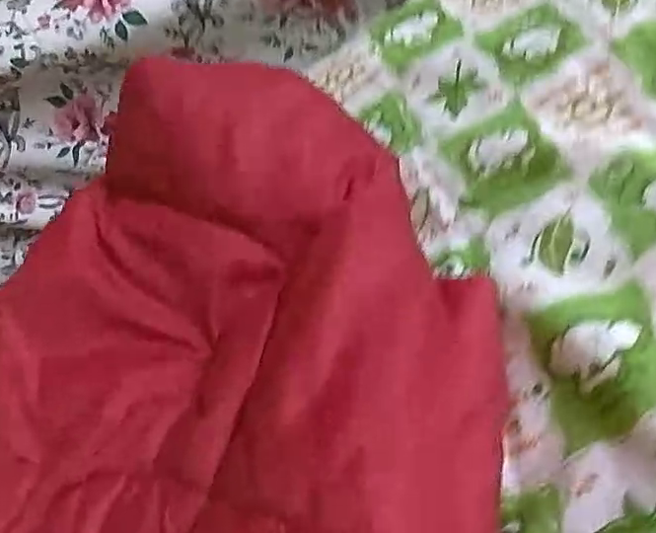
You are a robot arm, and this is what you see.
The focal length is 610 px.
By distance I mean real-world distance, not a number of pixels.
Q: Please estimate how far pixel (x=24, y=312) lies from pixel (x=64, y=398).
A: 1.5 in
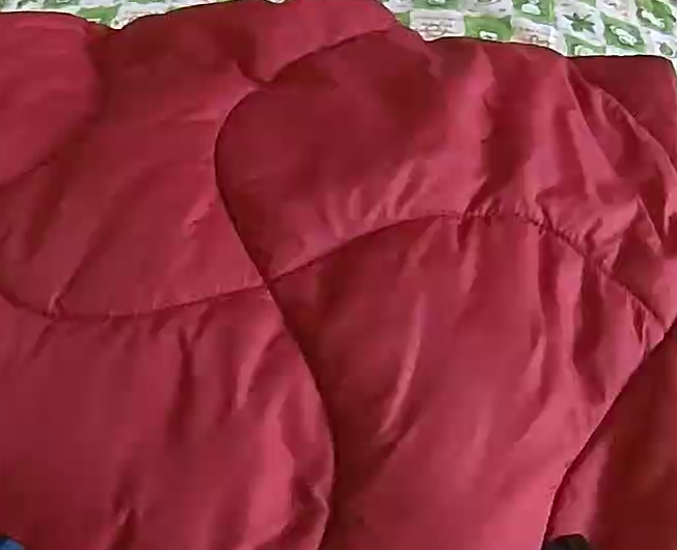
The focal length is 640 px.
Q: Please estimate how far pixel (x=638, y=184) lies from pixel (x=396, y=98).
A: 4.0 in
